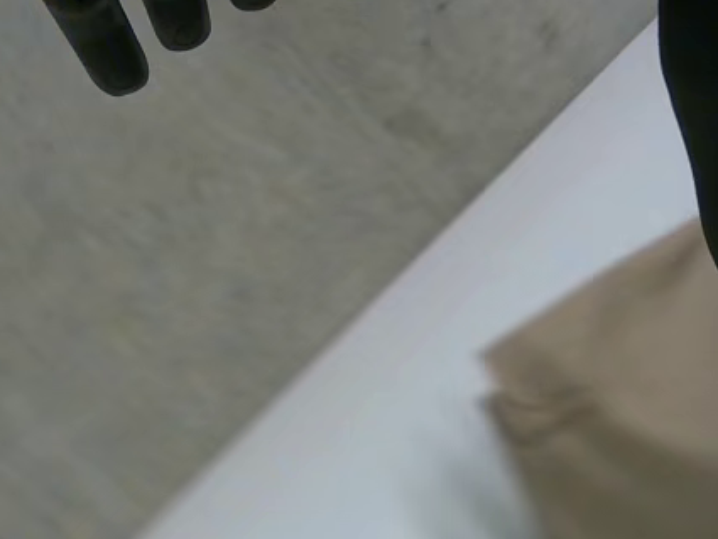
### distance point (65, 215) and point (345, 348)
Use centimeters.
28.0

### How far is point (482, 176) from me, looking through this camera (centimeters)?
68.5

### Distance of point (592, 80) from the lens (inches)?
27.6

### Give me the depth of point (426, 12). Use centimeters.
64.8

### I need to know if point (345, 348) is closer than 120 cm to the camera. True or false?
true

